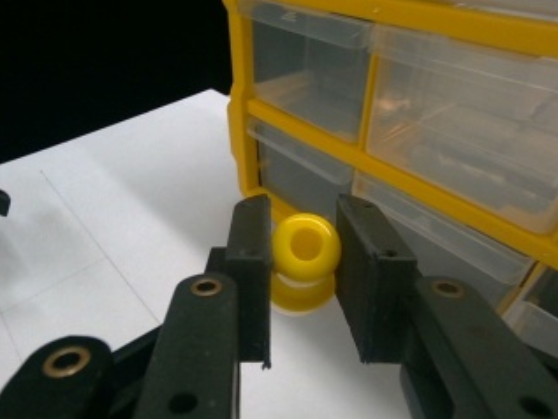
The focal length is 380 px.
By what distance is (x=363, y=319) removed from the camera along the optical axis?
0.081 metres

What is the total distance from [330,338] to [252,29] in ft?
0.803

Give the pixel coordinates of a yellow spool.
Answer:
(303, 261)

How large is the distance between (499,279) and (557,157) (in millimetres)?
70

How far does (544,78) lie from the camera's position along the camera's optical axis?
16.8cm

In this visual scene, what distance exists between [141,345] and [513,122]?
192mm

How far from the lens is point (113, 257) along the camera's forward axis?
1.153ft

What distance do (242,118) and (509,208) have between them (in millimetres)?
218

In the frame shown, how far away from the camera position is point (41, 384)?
52mm

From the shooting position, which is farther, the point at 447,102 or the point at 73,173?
the point at 73,173

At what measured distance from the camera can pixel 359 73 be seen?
23.8cm

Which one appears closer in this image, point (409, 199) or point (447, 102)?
point (447, 102)

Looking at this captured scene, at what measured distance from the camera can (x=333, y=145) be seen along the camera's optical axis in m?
0.273

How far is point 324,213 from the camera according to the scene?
1.079ft

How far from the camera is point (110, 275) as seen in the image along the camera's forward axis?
13.21 inches

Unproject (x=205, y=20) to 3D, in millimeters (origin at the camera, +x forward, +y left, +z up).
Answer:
(1017, 199, 508)

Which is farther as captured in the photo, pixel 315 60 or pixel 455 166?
pixel 315 60

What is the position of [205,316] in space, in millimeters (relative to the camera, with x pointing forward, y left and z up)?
(63, 12, -18)
